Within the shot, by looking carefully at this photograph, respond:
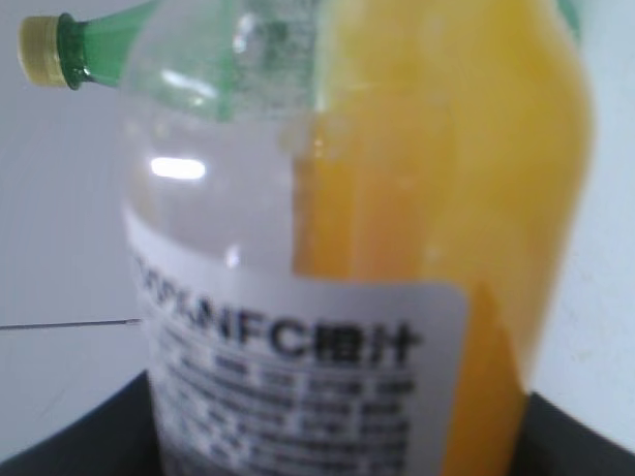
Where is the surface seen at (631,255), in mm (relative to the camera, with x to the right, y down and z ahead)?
(116, 6, 192)

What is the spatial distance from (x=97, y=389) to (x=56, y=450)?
0.353 m

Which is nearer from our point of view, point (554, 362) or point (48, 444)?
point (48, 444)

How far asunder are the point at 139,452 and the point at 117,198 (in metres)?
0.321

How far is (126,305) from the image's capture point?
38.1cm

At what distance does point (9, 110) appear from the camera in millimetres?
344

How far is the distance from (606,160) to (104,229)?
1.030 feet

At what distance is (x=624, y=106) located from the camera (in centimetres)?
19.2

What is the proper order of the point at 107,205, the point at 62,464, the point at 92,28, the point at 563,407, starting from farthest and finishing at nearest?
the point at 107,205 → the point at 563,407 → the point at 92,28 → the point at 62,464

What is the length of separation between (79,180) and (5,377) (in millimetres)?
156

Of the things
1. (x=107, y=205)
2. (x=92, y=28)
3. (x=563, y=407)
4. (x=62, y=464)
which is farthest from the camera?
(x=107, y=205)

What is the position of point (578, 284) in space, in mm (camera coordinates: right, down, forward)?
(112, 20, 222)

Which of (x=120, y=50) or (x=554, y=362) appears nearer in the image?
(x=120, y=50)

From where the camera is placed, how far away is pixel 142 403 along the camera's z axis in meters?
0.084

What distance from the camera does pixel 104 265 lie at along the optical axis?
0.371 m

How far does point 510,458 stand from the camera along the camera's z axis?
7.5cm

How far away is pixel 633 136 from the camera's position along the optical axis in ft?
0.618

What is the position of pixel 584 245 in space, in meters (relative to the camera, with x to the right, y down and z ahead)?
(0.113, 0.003, 0.217)

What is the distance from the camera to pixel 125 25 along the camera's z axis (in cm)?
20.3

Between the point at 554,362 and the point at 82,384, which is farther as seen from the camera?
the point at 82,384

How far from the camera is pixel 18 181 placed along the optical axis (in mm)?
353

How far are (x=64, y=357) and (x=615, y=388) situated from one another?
35.3 cm
